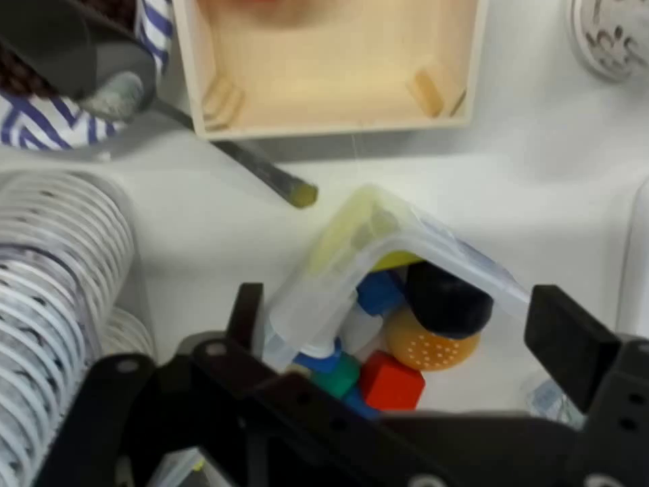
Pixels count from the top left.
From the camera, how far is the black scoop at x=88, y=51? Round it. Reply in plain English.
Its depth is about 9 in.
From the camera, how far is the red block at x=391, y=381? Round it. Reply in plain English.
Its depth is about 15 in.
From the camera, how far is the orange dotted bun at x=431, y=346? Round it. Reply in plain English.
Its depth is about 14 in.
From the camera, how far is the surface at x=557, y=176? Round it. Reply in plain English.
Its depth is about 13 in.
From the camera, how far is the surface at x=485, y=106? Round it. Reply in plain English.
Its depth is about 12 in.
